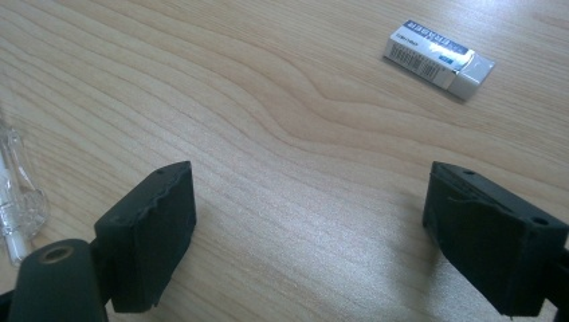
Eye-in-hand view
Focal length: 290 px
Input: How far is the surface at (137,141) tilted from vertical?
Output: 90 deg
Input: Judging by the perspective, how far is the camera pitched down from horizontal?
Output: 62 deg
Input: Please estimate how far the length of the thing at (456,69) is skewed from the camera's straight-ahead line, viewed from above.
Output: 50 deg
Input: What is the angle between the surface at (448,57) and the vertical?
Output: 84 deg
